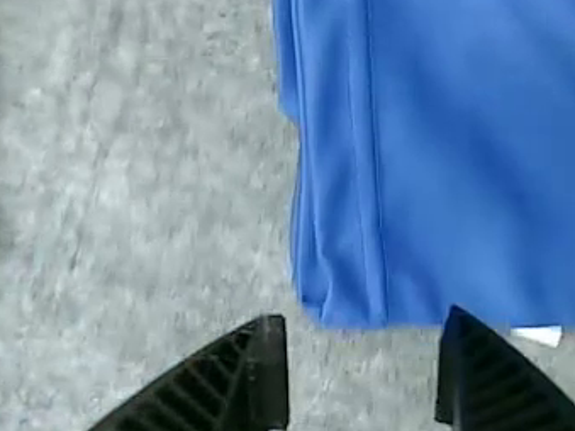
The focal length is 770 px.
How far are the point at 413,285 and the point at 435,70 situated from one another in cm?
5.6

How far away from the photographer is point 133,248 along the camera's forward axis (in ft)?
0.712

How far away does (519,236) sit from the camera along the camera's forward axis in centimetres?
20.7

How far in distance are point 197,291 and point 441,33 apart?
0.097 meters

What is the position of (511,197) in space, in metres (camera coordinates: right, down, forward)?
(0.060, -0.005, 0.206)

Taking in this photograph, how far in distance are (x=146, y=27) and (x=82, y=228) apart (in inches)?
2.27

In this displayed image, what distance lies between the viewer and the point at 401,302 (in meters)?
0.199

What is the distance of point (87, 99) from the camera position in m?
0.206

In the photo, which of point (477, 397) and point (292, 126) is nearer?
point (477, 397)

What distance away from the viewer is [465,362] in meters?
0.114

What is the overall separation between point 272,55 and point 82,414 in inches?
4.70

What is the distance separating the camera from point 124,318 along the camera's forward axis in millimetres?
223

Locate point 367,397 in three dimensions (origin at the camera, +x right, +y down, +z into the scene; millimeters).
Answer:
(24, 55, 231)

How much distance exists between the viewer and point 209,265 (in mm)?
219

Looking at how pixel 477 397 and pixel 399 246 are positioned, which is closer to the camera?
pixel 477 397

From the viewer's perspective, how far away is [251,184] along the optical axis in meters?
0.212

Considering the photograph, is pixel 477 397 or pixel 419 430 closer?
pixel 477 397

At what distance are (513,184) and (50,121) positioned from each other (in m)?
0.125

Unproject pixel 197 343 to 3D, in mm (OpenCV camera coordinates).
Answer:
(-26, 37, 225)

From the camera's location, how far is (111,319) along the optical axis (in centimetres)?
22.3

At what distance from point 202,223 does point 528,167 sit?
0.296ft
